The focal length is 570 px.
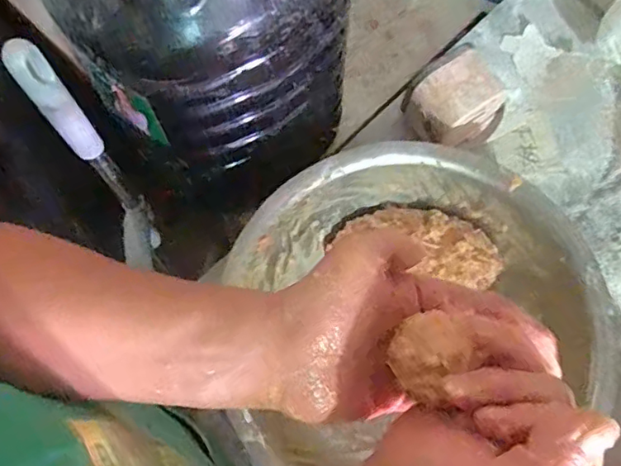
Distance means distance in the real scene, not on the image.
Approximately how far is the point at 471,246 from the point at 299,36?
269 mm

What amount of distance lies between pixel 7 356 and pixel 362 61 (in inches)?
23.18

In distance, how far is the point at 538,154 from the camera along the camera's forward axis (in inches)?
26.58

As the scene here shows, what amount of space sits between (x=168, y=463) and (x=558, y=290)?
401 mm

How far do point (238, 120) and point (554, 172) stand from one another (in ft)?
1.260

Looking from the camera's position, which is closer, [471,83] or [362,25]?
[471,83]

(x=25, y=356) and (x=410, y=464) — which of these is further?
(x=25, y=356)

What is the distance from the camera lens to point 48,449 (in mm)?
234

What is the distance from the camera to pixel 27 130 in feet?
3.184

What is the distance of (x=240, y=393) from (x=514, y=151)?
0.505 metres

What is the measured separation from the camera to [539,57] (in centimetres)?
71.2

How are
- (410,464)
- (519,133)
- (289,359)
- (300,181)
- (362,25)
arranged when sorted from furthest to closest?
(362,25), (519,133), (300,181), (289,359), (410,464)

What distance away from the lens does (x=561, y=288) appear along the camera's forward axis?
0.547 meters

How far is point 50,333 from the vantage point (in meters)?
0.297

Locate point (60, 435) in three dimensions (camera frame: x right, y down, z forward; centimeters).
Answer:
(-11.3, 9.1, 25.0)

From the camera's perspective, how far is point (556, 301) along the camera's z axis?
0.551 metres

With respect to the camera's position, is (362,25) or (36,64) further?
(362,25)

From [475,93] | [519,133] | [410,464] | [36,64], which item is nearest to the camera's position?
[410,464]

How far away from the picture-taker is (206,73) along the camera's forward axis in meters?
0.435

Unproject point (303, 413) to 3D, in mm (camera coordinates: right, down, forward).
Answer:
(-4, 96, 294)

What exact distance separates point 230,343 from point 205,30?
234mm

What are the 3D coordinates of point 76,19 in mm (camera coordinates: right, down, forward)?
(-166, -150, 416)

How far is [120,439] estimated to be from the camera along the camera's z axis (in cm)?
30.0
